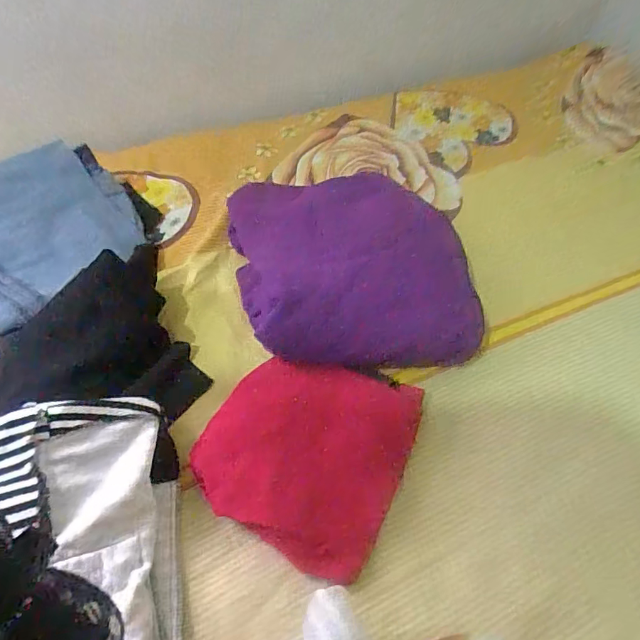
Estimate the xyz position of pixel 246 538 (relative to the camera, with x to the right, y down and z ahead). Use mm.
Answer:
(-66, 198, 432)

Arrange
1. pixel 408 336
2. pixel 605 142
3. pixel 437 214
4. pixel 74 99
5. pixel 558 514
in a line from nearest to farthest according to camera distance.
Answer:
pixel 558 514 < pixel 408 336 < pixel 437 214 < pixel 605 142 < pixel 74 99

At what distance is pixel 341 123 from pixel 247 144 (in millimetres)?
172

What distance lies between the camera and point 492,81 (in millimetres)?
908

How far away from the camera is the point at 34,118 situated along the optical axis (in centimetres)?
94.3

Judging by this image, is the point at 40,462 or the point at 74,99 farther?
the point at 74,99

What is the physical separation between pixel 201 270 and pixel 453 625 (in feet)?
1.579

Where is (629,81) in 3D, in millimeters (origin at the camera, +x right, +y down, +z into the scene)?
(579, -446, 890)

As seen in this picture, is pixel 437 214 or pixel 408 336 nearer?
pixel 408 336

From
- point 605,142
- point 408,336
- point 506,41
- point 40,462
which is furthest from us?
point 506,41

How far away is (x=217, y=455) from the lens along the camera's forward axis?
0.446 m

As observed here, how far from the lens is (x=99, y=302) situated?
526mm

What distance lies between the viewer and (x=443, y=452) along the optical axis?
19.47 inches

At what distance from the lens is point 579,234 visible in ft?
2.591

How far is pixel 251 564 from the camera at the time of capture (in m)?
0.421

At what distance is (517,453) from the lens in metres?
0.499

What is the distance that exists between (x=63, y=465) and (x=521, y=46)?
1.275m

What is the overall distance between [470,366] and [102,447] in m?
0.393

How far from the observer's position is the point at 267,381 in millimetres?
497

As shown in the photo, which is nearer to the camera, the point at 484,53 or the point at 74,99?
the point at 74,99

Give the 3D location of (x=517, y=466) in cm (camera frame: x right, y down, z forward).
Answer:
(20.4, 15.1, 49.0)

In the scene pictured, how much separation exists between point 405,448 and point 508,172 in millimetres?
545

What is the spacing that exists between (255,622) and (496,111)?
87.3 cm
